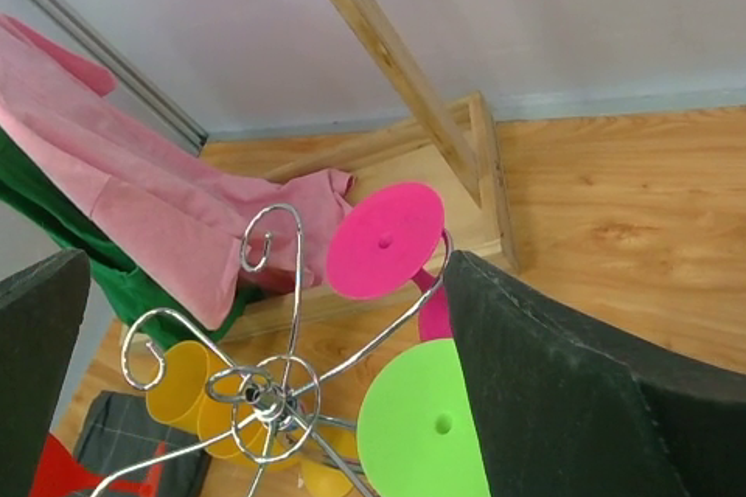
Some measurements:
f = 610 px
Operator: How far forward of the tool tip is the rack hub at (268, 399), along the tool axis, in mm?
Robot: 36 mm.
